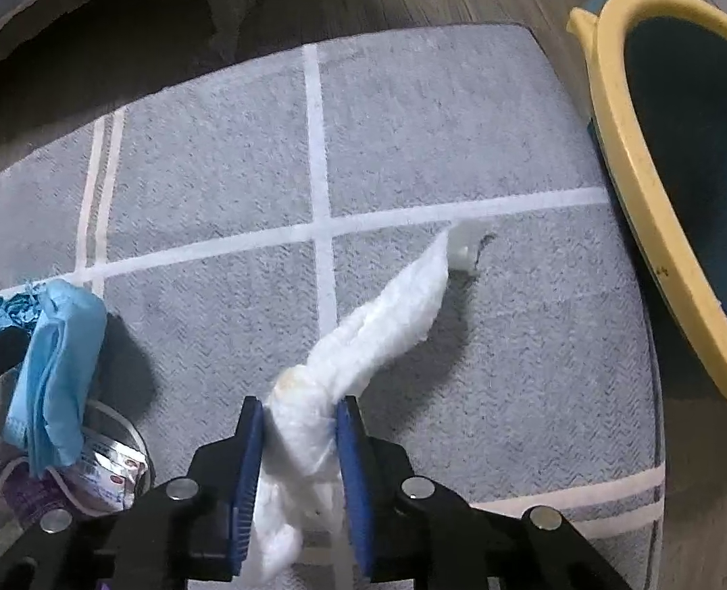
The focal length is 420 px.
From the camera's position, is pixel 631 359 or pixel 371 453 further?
pixel 631 359

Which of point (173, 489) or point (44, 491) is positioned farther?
point (44, 491)

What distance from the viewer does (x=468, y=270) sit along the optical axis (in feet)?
0.519

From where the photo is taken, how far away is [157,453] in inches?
6.15

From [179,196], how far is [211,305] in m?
0.059

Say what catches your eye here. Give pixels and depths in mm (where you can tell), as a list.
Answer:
- foil packet (110, 471): 145 mm
- mask (59, 370): 129 mm
- blue ball (2, 316): 148 mm
- twisted white tissue (373, 336): 129 mm
- yellow-rimmed teal bin (725, 194)
- rug (441, 140): 171 mm

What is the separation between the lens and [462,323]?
15.4 centimetres

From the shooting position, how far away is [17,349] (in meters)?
0.143

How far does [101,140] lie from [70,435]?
168 millimetres

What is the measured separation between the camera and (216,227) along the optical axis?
0.176m

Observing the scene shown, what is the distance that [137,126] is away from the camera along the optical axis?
0.641ft

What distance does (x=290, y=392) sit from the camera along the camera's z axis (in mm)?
115

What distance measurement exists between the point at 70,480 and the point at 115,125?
7.85 inches

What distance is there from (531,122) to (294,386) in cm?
15.3

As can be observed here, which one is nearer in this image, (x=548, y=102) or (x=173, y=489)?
(x=173, y=489)

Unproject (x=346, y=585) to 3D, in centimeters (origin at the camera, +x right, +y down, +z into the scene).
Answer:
(-0.3, 11.4, 13.5)

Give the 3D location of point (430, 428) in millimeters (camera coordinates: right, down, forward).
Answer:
(26, 49, 147)

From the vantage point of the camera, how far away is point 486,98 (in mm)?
173
